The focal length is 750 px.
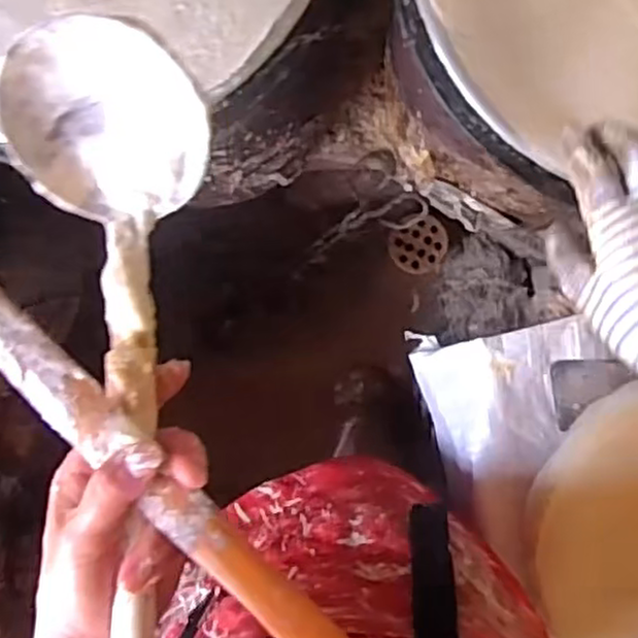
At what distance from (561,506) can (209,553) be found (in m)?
0.453

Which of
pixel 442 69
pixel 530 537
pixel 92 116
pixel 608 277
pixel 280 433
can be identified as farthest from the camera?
pixel 280 433

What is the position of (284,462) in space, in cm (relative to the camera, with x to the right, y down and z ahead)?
(-6.2, 27.2, 140.9)

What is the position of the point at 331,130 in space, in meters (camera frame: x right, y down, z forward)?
(0.018, -0.249, 1.011)

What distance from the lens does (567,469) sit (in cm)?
67.9

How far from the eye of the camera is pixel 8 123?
35.2 centimetres

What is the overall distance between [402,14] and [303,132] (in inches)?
12.91

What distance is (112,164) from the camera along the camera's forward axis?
0.376 meters

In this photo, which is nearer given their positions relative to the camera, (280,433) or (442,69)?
(442,69)

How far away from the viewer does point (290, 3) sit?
1.689 ft

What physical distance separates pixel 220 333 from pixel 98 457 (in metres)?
1.159

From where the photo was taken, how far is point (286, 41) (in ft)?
1.718

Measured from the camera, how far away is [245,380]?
4.607 ft

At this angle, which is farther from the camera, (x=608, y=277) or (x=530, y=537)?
(x=530, y=537)

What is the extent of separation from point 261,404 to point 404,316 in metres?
0.315

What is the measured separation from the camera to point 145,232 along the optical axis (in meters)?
0.371

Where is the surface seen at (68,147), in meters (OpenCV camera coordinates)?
(-0.121, -0.082, 0.373)

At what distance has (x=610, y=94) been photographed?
502mm

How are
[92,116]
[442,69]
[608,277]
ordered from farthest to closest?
[442,69], [608,277], [92,116]

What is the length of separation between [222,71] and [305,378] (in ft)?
3.104

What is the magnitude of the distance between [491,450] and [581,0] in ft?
1.368

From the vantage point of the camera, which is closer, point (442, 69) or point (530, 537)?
point (442, 69)

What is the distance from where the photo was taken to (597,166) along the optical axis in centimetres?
41.4
